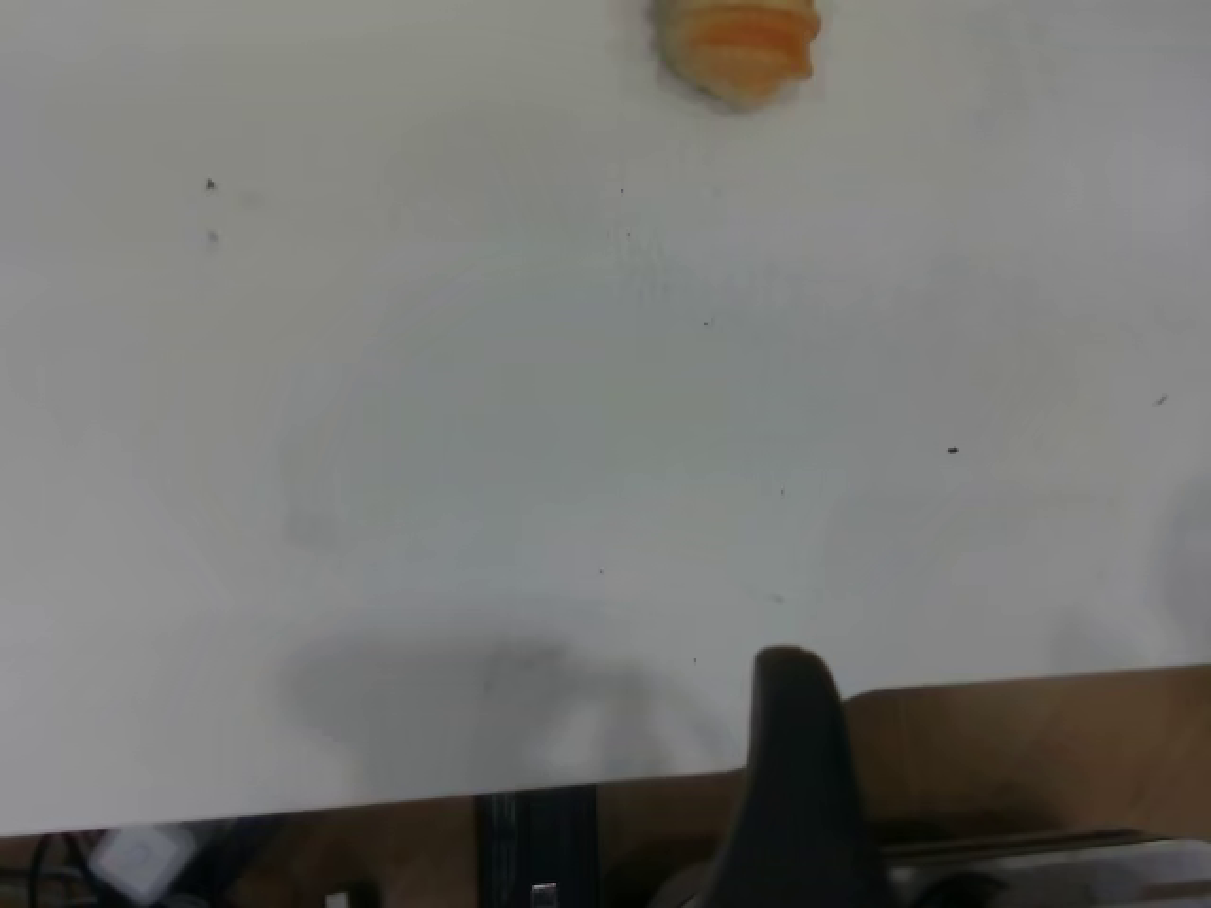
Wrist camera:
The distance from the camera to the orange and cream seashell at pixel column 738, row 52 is 427 mm.
